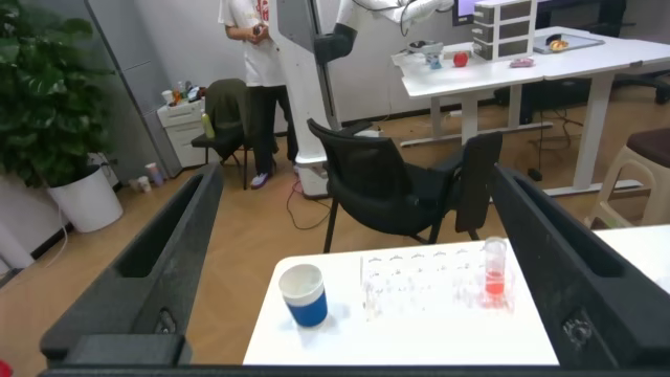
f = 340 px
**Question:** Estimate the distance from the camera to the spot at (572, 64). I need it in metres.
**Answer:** About 1.54 m

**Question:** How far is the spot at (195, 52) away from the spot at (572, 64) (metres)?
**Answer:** About 2.98 m

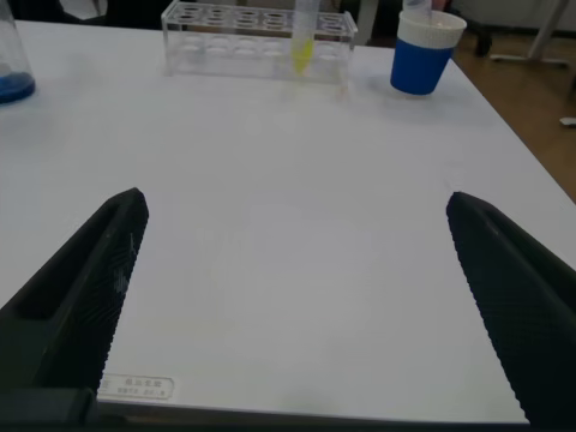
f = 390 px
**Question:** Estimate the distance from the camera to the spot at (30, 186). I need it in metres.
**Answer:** About 0.32 m

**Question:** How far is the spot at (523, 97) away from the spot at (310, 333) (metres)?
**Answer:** About 2.60 m

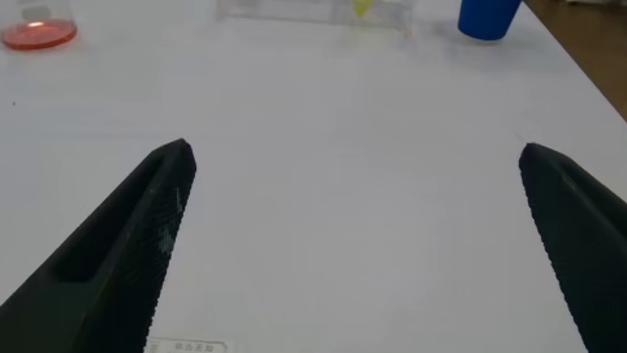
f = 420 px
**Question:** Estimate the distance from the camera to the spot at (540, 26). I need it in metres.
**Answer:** About 0.55 m

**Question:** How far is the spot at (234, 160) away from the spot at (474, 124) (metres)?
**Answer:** About 0.22 m

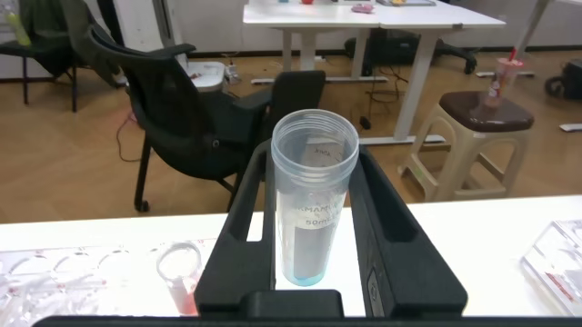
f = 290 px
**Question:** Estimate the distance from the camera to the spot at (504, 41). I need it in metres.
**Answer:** About 3.07 m

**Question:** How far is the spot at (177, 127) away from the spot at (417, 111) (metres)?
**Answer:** About 1.81 m

